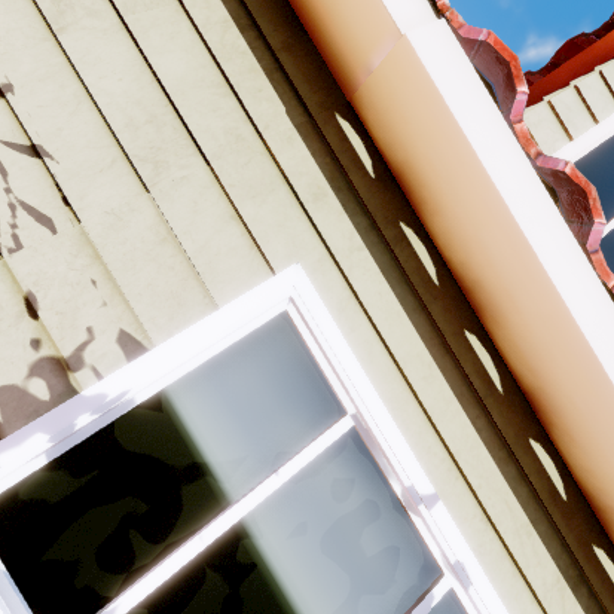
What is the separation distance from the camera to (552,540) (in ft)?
7.06

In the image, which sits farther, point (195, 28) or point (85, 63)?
point (195, 28)

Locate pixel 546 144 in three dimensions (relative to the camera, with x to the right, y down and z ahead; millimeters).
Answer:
(1247, -848, 2340)

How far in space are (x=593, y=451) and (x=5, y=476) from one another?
2.12m

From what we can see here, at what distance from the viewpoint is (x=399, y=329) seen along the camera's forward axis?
6.53 feet

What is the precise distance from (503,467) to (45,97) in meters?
2.30

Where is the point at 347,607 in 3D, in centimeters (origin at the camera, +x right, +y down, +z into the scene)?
(15, 107, 189)

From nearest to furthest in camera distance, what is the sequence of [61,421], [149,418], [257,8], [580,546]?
1. [61,421]
2. [149,418]
3. [257,8]
4. [580,546]

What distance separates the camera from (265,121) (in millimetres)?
1870

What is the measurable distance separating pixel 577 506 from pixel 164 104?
2.45m

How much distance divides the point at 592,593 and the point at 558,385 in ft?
3.19

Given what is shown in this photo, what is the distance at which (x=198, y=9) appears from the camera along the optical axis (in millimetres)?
1814

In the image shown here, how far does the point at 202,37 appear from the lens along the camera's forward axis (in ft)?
5.97

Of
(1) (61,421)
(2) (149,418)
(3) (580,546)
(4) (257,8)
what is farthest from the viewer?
(3) (580,546)

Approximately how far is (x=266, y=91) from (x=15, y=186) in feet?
3.25

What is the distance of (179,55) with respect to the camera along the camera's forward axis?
1.78m

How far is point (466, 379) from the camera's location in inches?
82.1

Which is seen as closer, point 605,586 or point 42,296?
point 42,296

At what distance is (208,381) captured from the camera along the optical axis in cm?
179

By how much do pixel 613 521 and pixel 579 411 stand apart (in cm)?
60

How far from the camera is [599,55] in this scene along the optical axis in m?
2.88

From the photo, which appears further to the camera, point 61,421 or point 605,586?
point 605,586

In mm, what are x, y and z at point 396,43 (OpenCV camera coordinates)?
(323, -957, 1601)
